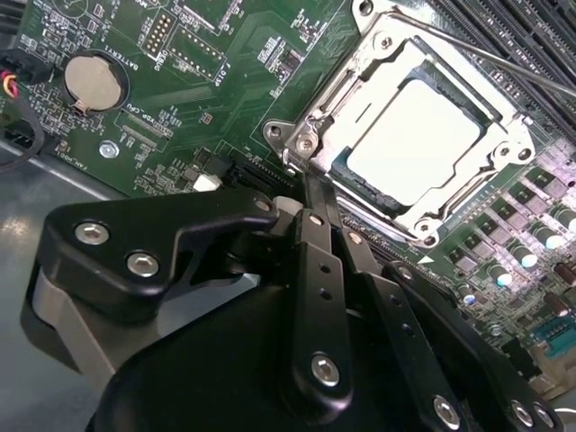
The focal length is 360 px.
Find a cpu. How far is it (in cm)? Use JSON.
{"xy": [410, 144], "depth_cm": 14.5}
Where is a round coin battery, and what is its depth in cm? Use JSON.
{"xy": [93, 81], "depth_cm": 13.2}
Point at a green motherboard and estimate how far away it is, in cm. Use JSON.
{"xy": [208, 72], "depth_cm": 13.8}
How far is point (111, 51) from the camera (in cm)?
13.3
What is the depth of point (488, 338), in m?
0.22
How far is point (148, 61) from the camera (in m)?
0.14
